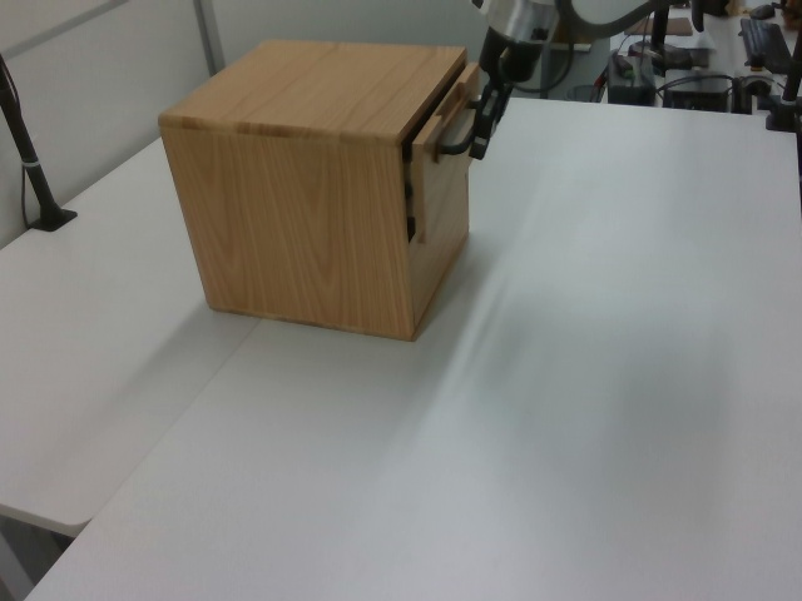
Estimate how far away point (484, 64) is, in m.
0.984
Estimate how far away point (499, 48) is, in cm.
95.9
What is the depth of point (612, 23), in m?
0.817
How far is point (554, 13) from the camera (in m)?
0.928
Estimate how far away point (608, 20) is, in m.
0.814
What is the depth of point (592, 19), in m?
0.817
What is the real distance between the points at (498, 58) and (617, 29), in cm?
17.9
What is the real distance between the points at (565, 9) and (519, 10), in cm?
9.8
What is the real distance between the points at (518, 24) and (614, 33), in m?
0.139
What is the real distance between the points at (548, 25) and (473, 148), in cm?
19.8
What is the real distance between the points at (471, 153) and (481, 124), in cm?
7.5
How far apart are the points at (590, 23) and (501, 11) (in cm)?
14.8
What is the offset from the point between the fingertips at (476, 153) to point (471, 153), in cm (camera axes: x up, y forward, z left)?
-0.1, -0.6, 0.8
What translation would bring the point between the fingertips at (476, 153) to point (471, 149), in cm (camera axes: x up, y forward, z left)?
0.2, -1.7, 0.9
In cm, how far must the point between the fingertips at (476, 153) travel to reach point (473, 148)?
2.0
